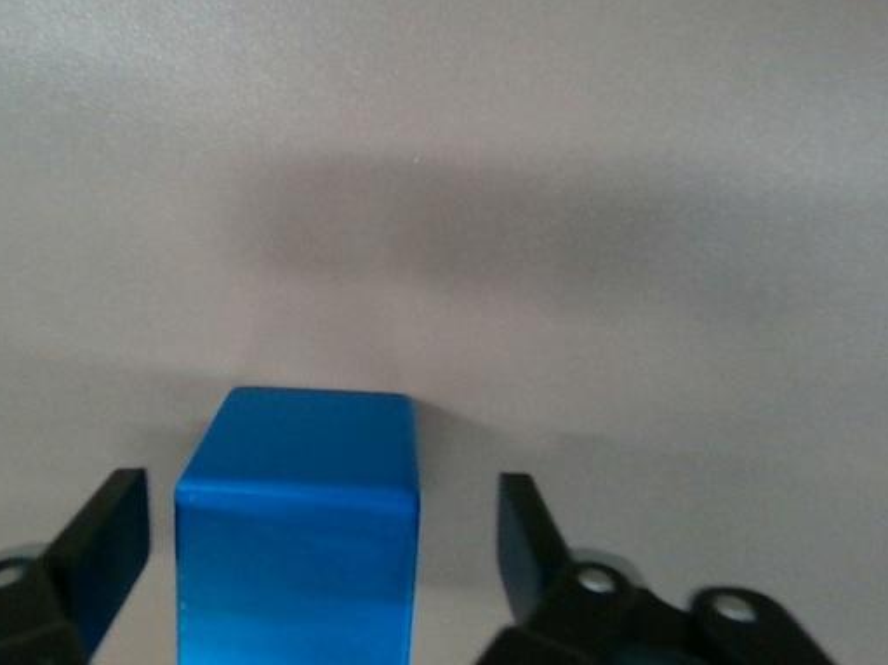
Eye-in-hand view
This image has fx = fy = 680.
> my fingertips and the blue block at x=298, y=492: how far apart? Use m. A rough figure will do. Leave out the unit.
0.04
